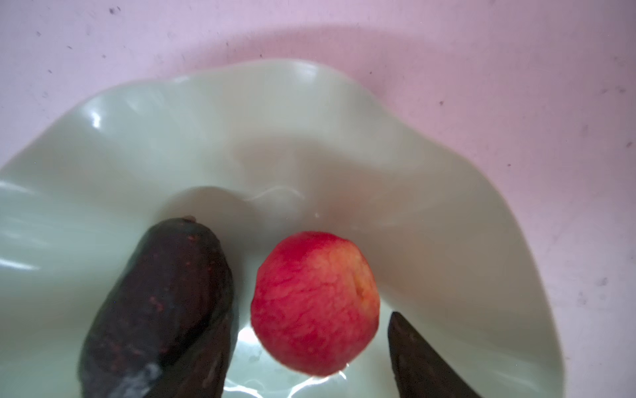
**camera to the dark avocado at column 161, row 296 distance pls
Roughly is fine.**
3 inches

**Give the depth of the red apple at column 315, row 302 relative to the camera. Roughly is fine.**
3 inches

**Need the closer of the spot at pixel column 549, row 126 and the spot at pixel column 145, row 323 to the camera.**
The spot at pixel column 145, row 323

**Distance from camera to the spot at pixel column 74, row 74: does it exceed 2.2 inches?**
Yes

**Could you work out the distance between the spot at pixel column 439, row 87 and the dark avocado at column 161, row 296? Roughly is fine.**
7 inches

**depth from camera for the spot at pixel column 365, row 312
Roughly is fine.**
3 inches

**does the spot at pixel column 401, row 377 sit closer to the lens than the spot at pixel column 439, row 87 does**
Yes

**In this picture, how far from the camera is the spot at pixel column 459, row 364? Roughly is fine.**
4 inches

